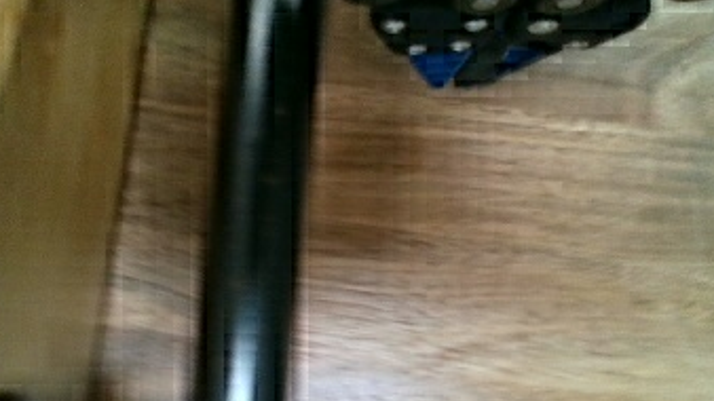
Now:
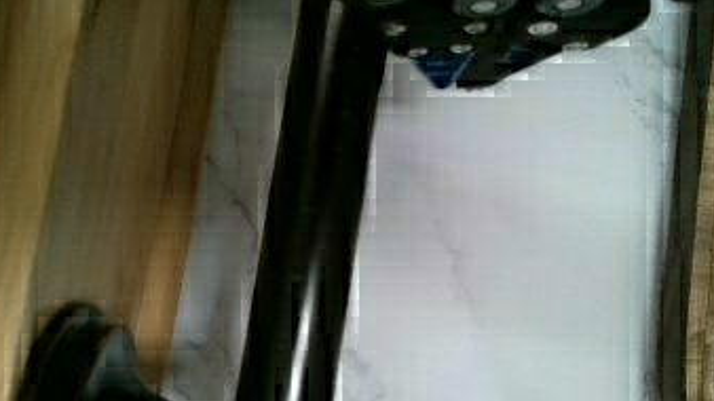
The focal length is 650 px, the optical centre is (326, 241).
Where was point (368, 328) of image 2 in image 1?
out of view
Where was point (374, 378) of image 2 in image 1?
out of view
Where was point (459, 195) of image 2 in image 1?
out of view
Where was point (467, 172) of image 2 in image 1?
out of view
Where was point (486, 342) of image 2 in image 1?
out of view
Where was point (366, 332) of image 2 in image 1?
out of view
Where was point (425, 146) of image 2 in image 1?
out of view
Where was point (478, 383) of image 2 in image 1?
out of view
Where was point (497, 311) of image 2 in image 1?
out of view
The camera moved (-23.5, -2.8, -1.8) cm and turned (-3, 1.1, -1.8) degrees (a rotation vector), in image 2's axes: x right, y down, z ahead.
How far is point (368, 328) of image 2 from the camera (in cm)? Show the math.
Match in image 1: out of view, so can't triangulate
Depth ≈ 23.0 cm
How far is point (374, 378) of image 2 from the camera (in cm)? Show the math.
Match in image 1: out of view, so can't triangulate
Depth ≈ 22.8 cm
